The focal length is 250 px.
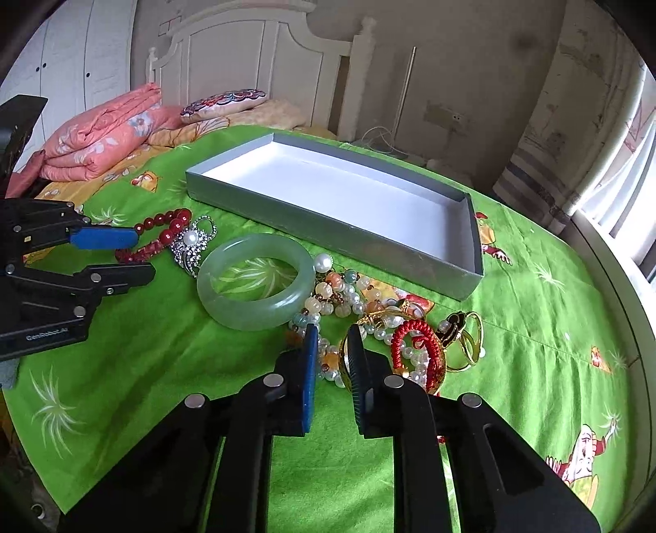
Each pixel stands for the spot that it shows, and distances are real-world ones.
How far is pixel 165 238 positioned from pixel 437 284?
20.9 centimetres

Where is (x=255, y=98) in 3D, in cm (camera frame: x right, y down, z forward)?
(-30.1, -69.7, 80.7)

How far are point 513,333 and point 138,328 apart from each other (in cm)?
28.5

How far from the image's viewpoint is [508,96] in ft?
2.02

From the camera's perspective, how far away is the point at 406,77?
70.0 centimetres

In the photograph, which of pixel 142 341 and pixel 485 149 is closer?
pixel 142 341

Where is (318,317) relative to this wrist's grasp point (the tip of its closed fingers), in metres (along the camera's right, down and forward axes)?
(-0.008, -0.010, 0.017)

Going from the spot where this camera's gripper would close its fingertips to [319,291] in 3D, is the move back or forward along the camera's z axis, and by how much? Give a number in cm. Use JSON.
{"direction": "forward", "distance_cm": 2.3}

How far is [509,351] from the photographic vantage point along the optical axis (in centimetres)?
15.5

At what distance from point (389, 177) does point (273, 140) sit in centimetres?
17.9

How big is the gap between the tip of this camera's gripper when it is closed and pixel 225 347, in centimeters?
6.3

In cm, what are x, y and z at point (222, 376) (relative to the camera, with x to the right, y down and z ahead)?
(-5.9, 5.8, 12.1)

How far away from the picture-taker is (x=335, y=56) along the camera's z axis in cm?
75.5

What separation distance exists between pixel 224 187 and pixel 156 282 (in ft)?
0.34

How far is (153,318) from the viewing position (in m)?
0.14

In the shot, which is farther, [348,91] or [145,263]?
[348,91]

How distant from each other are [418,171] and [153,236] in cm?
39.2

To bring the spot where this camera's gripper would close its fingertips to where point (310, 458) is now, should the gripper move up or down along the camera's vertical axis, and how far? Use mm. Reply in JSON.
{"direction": "down", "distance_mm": 55}

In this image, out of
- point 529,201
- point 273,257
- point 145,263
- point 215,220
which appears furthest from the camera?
point 529,201

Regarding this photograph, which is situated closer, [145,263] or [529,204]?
[145,263]

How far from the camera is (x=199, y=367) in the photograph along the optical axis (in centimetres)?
12.1

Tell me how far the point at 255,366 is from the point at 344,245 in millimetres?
112

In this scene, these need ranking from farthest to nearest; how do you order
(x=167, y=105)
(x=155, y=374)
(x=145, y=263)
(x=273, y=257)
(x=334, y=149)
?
1. (x=167, y=105)
2. (x=334, y=149)
3. (x=273, y=257)
4. (x=145, y=263)
5. (x=155, y=374)

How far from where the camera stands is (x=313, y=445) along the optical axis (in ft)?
0.34

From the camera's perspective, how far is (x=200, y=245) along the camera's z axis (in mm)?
172

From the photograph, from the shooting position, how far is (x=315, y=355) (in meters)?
0.10

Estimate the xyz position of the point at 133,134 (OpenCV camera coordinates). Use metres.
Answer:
(-0.815, -0.568, 0.689)
